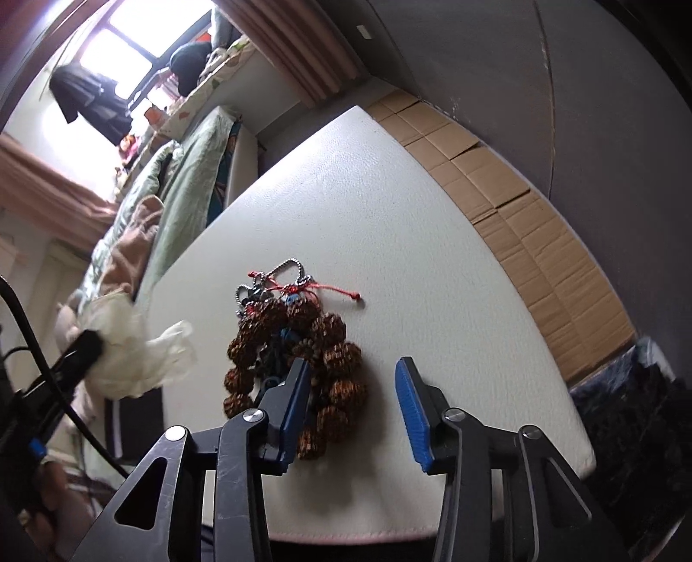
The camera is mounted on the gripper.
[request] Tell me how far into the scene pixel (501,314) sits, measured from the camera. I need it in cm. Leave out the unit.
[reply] 10.5
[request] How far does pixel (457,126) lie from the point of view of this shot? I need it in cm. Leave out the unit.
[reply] 73.6
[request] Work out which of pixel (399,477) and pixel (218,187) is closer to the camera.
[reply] pixel (399,477)
